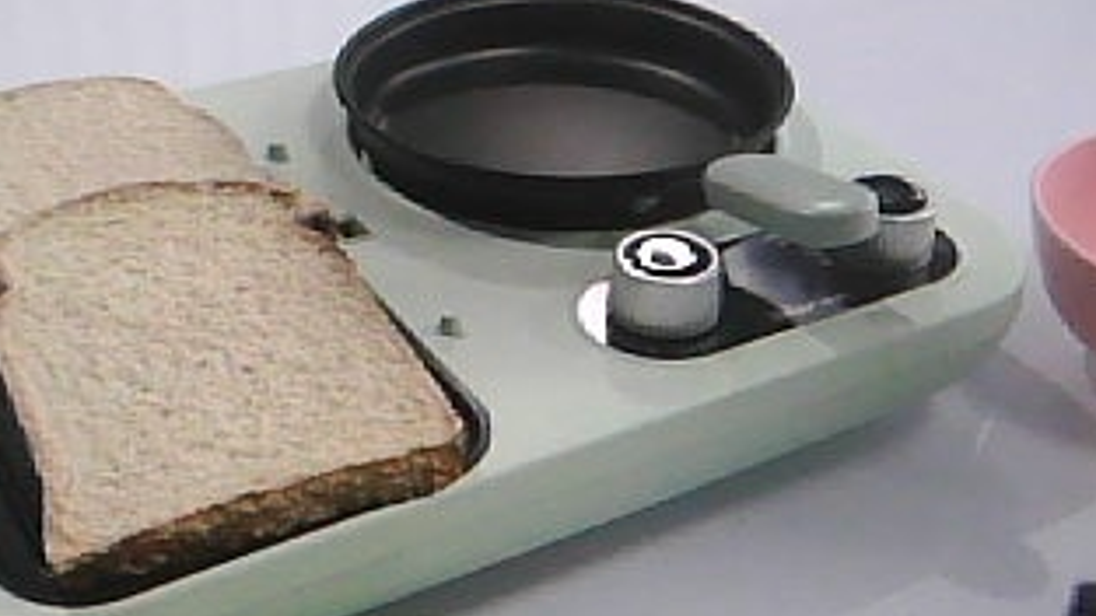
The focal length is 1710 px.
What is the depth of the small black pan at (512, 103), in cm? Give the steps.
Real size ≈ 15.7 cm
Edge pixels: (344, 106), (789, 106)
Size in the image = 789 - 344 = 445 px
Depth = focal length * real size / size in the image = 1710 * 15.7 / 445 = 60.3 cm
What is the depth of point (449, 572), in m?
0.47
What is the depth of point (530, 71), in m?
0.67
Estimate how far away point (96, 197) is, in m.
0.50
